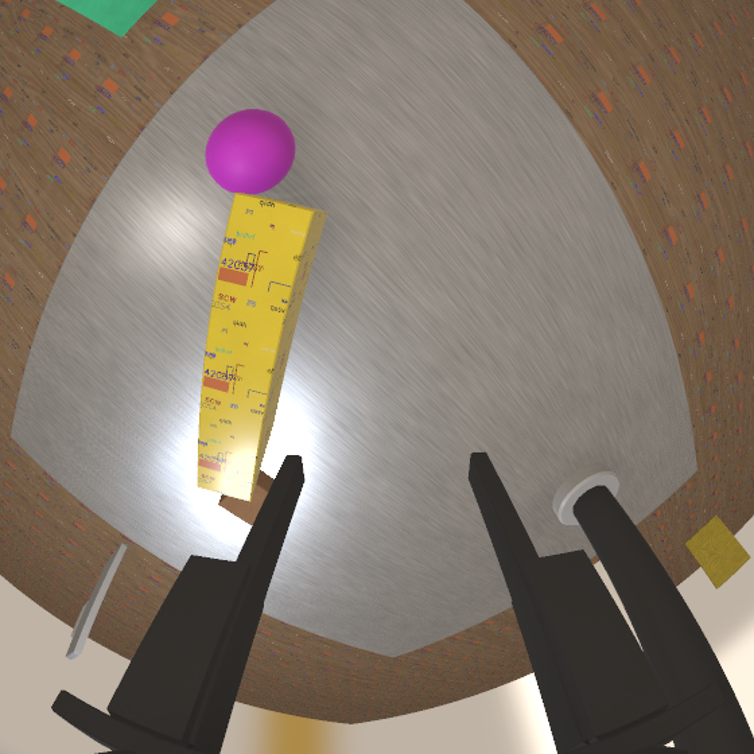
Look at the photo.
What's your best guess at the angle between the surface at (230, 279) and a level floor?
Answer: 0 degrees.
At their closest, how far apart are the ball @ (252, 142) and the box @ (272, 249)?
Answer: 0.2 in.
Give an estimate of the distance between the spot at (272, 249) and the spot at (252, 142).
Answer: 2.9 in.
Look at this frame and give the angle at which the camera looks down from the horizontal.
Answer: 64 degrees.
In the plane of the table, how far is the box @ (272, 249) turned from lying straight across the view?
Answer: 72 degrees.
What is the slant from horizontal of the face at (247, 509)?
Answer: 0 degrees.
